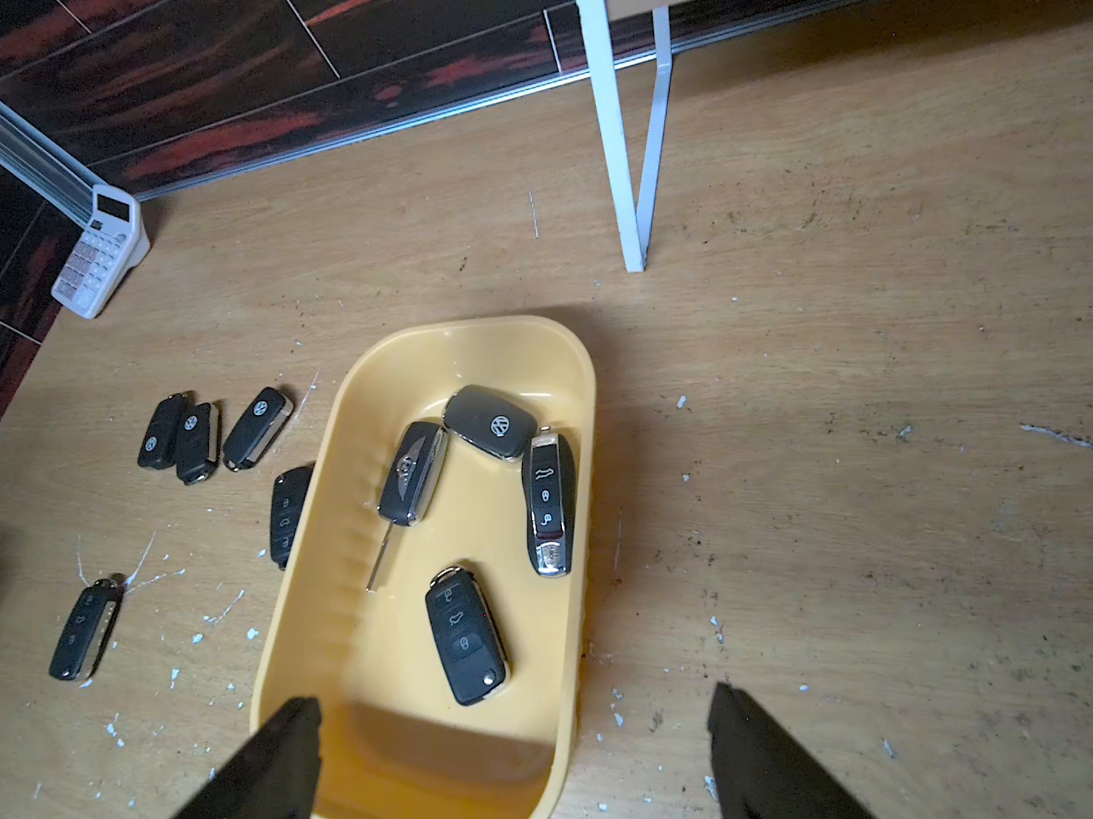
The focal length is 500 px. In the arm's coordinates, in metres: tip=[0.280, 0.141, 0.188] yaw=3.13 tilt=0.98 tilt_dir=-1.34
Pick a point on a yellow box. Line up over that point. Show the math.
Yellow box: at (442, 778)
Where the gripper would land: (627, 715)
Error right in the picture: about -0.101 m
Error up in the picture: about -0.029 m
Picture right, in the arm's axes = (cos(yaw), sin(yaw)) = (cos(3.13), sin(3.13)) = (-1.000, 0.012)
Picture up, in the arm's axes = (-sin(yaw), cos(yaw)) = (-0.012, -1.000)
Move = error right * picture right + error up * picture up = -0.101 * (-1.000, 0.012) + (-0.029) * (-0.012, -1.000) = (0.101, 0.028) m
New position = tip + move = (0.280, 0.141) + (0.101, 0.028) = (0.381, 0.169) m
Distance to move = sqrt(0.101^2 + 0.028^2) = 0.105 m
Lined up already (within 0.02 m)? 0.105 >= 0.02, so no
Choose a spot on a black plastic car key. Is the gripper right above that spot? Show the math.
Black plastic car key: at (260, 422)
Where the gripper would land: (627, 715)
Error right in the picture: about -0.272 m
Error up in the picture: about 0.196 m
Picture right, in the arm's axes = (cos(yaw), sin(yaw)) = (cos(3.13), sin(3.13)) = (-1.000, 0.012)
Picture up, in the arm's axes = (-sin(yaw), cos(yaw)) = (-0.012, -1.000)
Move = error right * picture right + error up * picture up = -0.272 * (-1.000, 0.012) + 0.196 * (-0.012, -1.000) = (0.270, -0.199) m
New position = tip + move = (0.280, 0.141) + (0.270, -0.199) = (0.550, -0.058) m
Distance to move = sqrt(0.270^2 + (-0.199)^2) = 0.335 m
Lined up (within 0.02 m)? 0.335 >= 0.02, so no
